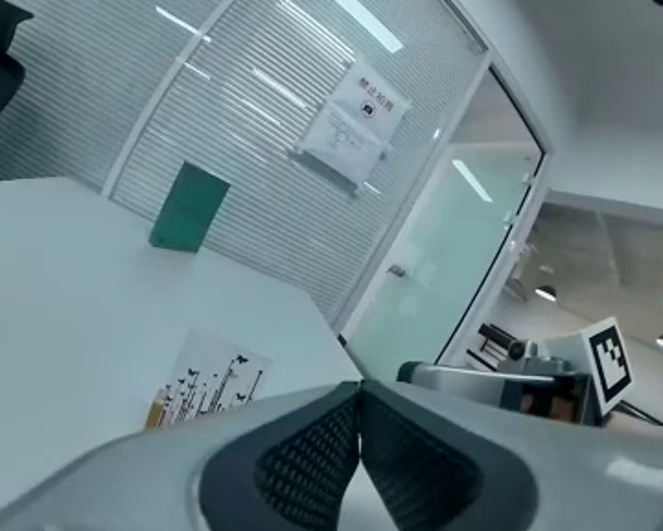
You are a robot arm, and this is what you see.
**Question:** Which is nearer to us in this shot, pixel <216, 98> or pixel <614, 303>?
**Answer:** pixel <216, 98>

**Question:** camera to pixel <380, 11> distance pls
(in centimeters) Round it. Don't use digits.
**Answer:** ninety-six centimetres

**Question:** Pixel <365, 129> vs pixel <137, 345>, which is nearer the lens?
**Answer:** pixel <137, 345>

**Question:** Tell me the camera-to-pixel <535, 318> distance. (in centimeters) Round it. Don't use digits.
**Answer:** five hundred five centimetres

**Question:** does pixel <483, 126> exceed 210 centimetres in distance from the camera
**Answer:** nope

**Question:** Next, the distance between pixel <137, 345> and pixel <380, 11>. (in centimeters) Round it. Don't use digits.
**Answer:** one hundred forty-seven centimetres

